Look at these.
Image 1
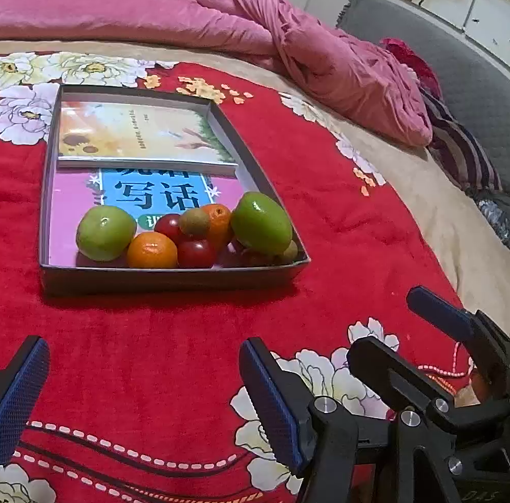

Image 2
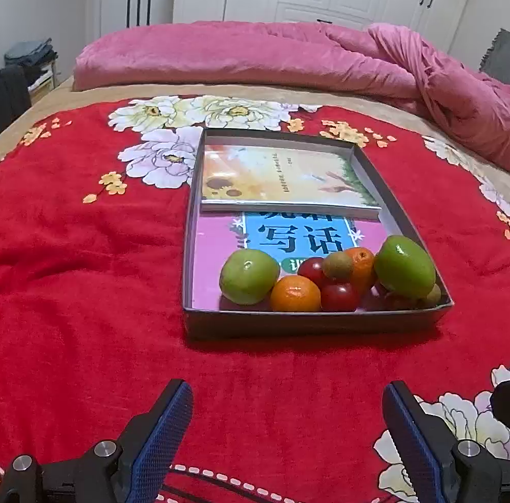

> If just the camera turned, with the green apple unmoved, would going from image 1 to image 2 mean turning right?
no
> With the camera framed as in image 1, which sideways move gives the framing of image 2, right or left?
left
